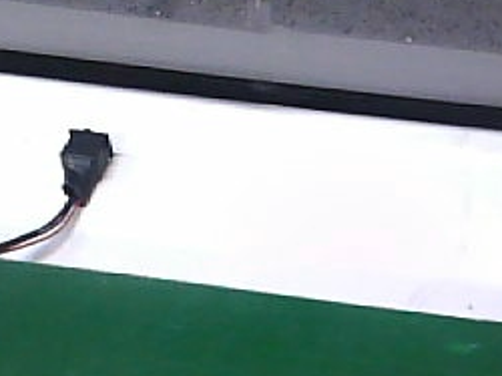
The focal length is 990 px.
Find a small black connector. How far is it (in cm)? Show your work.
Position in the image: (87, 153)
Opposite edges: (69, 198), (96, 133)
Span in pixels = √((96 - 69)² + (198 - 133)²) = 70 px
Physical span ≈ 3.7 cm
Depth = focal length × physical span / span in pixels = 990 × 3.7 / 70 = 52.3 cm
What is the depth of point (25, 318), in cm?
35.8
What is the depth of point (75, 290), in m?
0.37
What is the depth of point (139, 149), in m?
0.51
